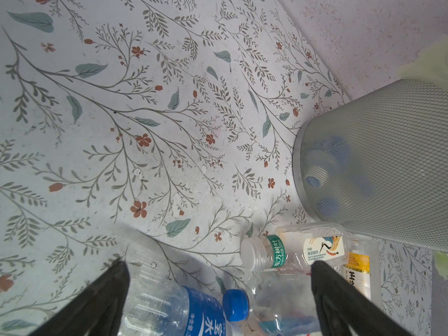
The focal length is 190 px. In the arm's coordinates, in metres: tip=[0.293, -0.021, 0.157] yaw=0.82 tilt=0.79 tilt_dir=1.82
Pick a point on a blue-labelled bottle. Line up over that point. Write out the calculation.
Blue-labelled bottle: at (177, 314)
Going straight down, the gripper lands at: (156, 229)
Error right in the picture ≈ 0.011 m
Error up in the picture ≈ -0.063 m
Picture right, in the arm's axes = (cos(yaw), sin(yaw)) = (cos(0.82), sin(0.82)) = (0.682, 0.731)
Picture up, in the arm's axes = (-sin(yaw), cos(yaw)) = (-0.731, 0.682)
Move = error right × picture right + error up × picture up = 0.011 × (0.682, 0.731) + (-0.063) × (-0.731, 0.682) = (0.054, -0.035) m
Target = tip + move = (0.293, -0.021) + (0.054, -0.035) = (0.347, -0.056) m
Length of the move = √(0.054² + (-0.035)²) = 0.064 m
Lined up before moving (within 0.02 m)? 0.064 ≥ 0.02, so no
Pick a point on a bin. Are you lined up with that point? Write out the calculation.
Bin: at (411, 170)
Going straight down, the gripper lands at: (156, 229)
Error right in the picture ≈ 0.243 m
Error up in the picture ≈ 0.062 m
Picture right, in the arm's axes = (cos(yaw), sin(yaw)) = (cos(0.82), sin(0.82)) = (0.682, 0.731)
Picture up, in the arm's axes = (-sin(yaw), cos(yaw)) = (-0.731, 0.682)
Move = error right × picture right + error up × picture up = 0.243 × (0.682, 0.731) + 0.062 × (-0.731, 0.682) = (0.120, 0.220) m
Target = tip + move = (0.293, -0.021) + (0.120, 0.220) = (0.413, 0.199) m
Length of the move = √(0.120² + 0.220²) = 0.251 m
Lined up (within 0.02 m)? 0.251 ≥ 0.02, so no
